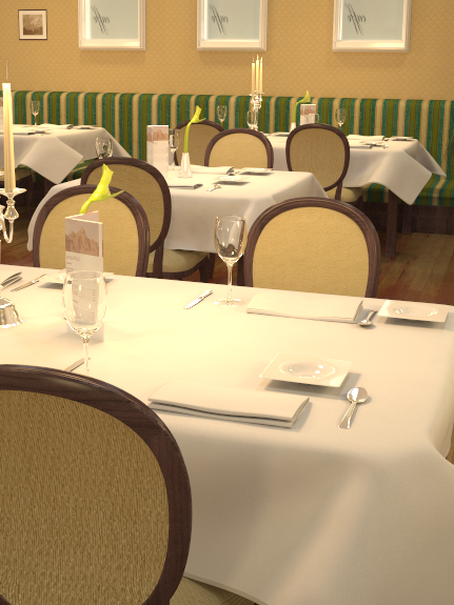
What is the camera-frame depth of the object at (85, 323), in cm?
180.2
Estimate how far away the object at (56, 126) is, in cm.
815.1
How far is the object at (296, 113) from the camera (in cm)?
719.1
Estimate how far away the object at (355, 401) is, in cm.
172.2
